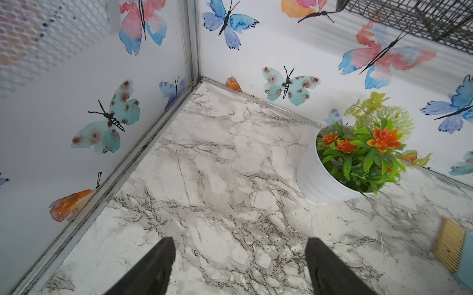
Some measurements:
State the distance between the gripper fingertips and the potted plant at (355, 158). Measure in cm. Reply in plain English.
Around 22.9 centimetres, I'd say.
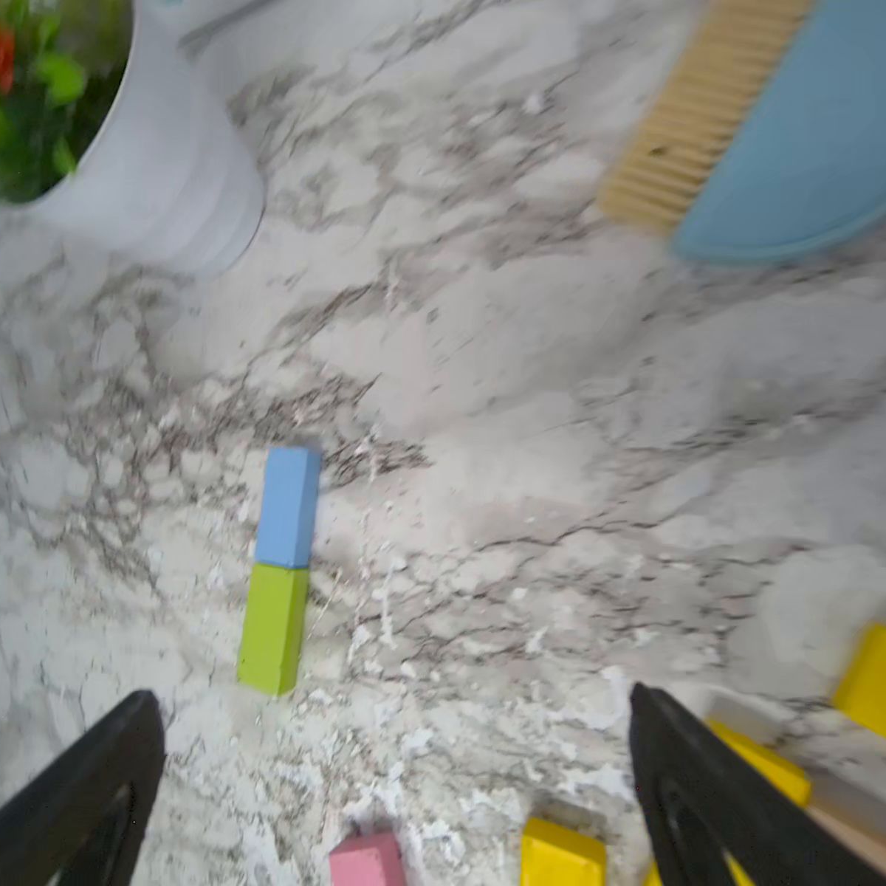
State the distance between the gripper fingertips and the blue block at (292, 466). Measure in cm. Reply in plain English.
Around 19.2 centimetres, I'd say.
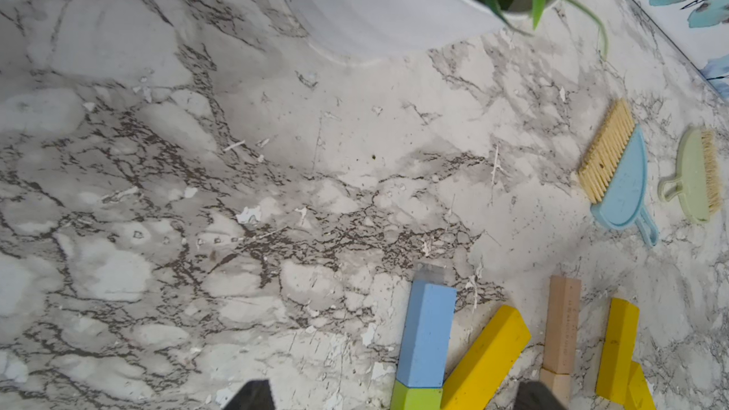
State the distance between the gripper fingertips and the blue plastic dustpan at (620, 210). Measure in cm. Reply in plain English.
Around 39.5 centimetres, I'd say.
